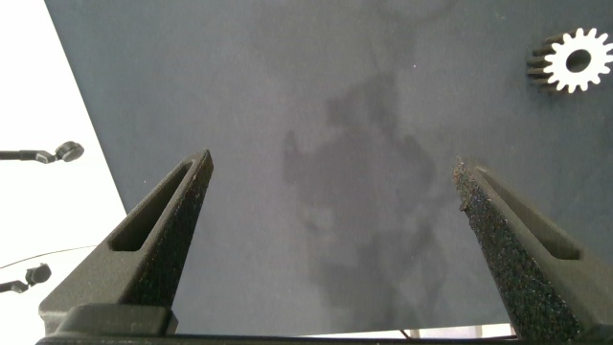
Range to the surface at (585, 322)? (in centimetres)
6.3 cm

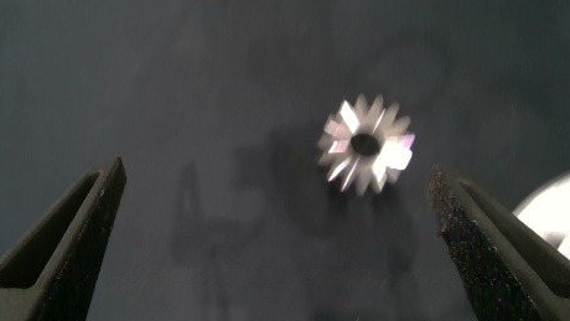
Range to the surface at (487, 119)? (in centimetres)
21.5 cm

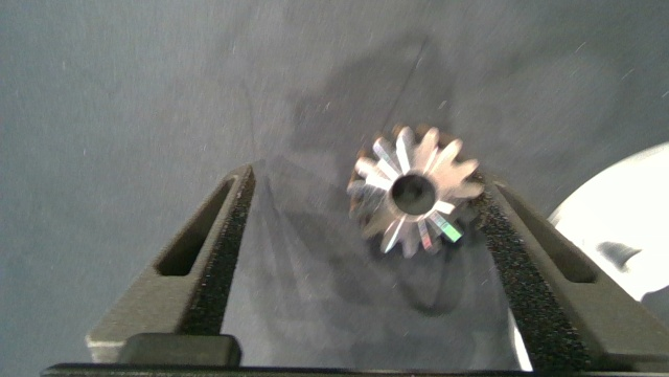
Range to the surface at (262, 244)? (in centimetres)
14.5 cm

